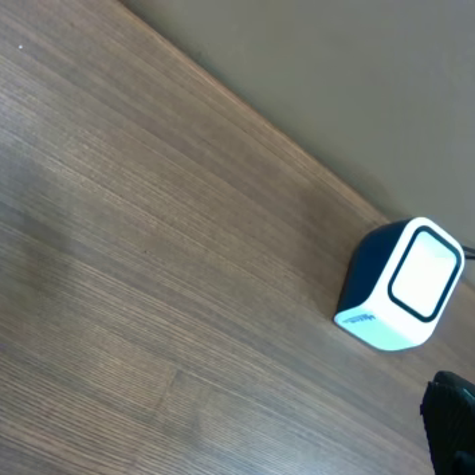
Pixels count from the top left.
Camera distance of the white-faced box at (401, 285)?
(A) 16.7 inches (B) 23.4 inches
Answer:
A
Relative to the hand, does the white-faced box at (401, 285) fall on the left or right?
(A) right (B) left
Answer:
A
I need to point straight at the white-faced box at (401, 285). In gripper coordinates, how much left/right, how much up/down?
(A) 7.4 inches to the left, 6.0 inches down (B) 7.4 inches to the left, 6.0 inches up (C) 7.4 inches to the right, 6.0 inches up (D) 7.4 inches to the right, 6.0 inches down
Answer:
D
